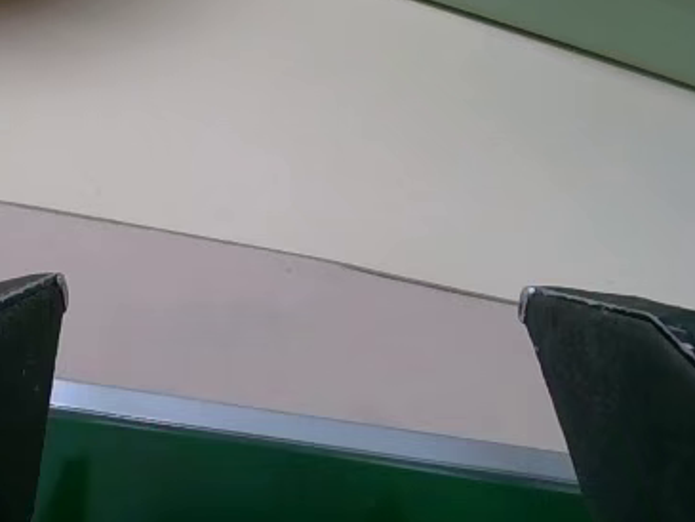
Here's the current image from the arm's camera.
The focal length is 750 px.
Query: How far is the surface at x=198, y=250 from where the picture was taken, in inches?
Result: 8.0 in.
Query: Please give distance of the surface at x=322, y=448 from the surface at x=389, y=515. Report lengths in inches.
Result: 0.6 in.
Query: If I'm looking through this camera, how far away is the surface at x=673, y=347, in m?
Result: 0.076 m.
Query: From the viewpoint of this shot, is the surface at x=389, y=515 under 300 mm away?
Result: Yes.
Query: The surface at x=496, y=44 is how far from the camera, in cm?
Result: 33.9 cm.
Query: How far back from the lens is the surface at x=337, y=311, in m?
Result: 0.200 m.
